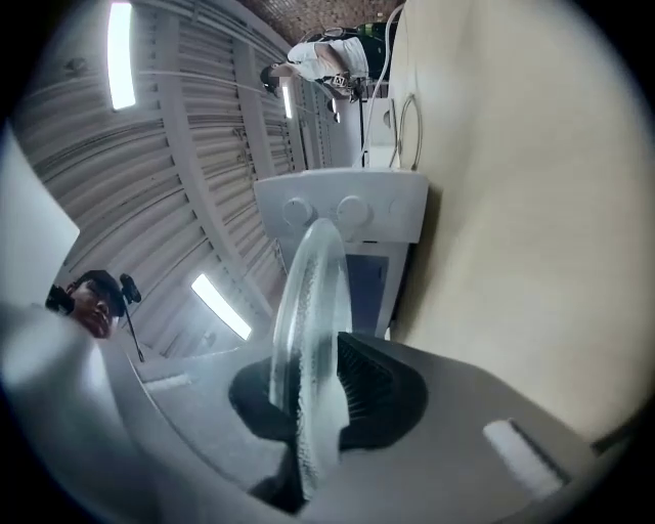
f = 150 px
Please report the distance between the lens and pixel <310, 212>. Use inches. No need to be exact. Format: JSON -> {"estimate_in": 7}
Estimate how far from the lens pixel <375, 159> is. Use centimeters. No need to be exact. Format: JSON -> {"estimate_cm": 43}
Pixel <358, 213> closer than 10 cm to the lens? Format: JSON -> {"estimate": false}
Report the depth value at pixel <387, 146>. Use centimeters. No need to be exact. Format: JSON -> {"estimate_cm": 37}
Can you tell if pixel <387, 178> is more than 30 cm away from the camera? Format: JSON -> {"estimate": false}
